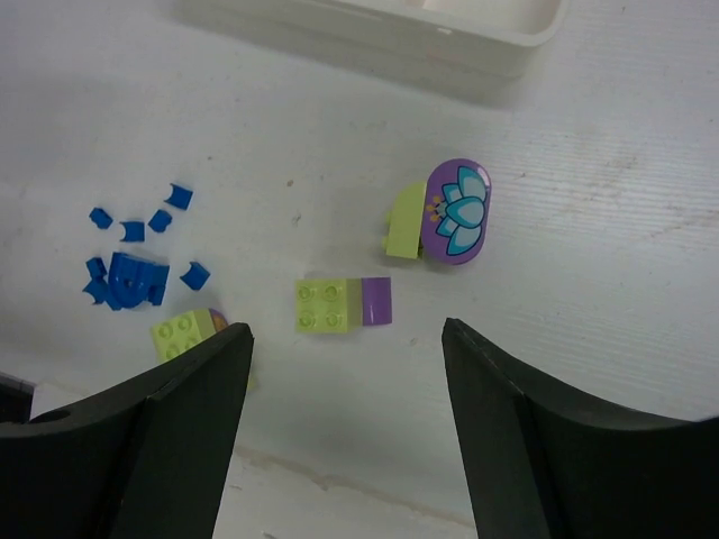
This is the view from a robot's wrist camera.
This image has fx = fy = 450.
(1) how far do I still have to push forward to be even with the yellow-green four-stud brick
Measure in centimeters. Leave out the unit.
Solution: 6.8
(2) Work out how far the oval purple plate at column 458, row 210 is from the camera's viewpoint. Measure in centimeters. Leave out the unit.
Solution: 26.4
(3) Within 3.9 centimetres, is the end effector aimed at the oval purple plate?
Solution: No
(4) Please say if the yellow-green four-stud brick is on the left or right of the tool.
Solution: left
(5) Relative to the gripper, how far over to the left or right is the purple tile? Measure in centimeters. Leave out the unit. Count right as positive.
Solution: +1.6
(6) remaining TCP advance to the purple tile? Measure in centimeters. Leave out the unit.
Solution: 9.6
